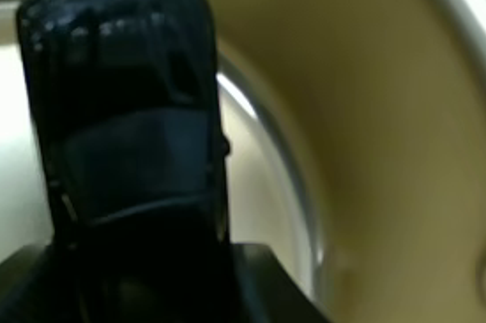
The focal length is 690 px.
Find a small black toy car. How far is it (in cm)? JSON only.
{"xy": [135, 154], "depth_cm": 9.6}
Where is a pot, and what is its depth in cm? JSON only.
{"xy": [398, 23], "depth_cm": 12.0}
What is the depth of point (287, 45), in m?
0.149
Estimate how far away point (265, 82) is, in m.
0.161
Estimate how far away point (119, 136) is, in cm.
9.6
